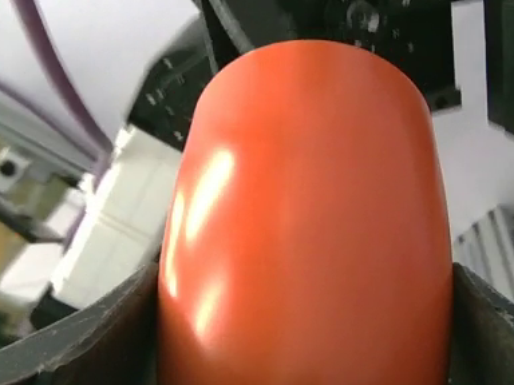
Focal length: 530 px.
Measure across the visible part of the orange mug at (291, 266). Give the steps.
Real span ≈ 6.8 cm
Edges: (161, 264), (450, 269)
Span in the image = √((450 − 161)² + (269 − 264)²) = 289 px
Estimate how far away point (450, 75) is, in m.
0.23
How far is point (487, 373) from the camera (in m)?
0.11
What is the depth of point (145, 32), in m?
0.62
